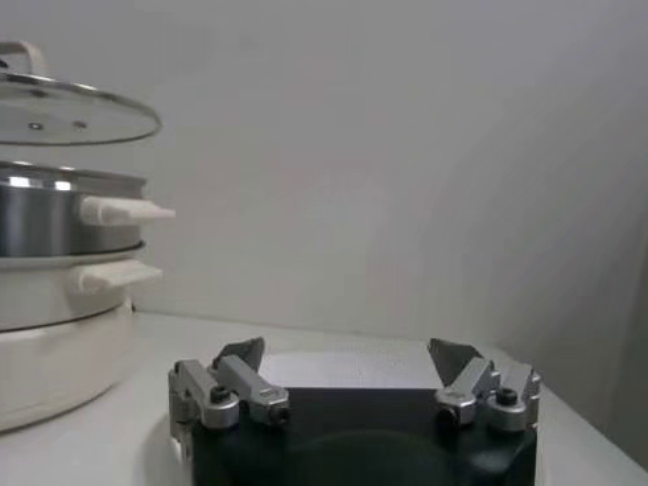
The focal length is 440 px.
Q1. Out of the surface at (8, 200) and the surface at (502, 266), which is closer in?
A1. the surface at (8, 200)

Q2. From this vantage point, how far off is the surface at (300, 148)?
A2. 72.1 cm

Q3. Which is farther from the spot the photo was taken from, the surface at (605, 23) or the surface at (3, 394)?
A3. the surface at (605, 23)

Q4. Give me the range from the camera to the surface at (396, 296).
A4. 73.7 cm

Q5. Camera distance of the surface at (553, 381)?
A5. 75.3 cm

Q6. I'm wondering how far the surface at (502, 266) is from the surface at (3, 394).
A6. 68.2 cm

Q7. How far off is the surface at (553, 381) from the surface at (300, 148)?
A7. 59.3 cm

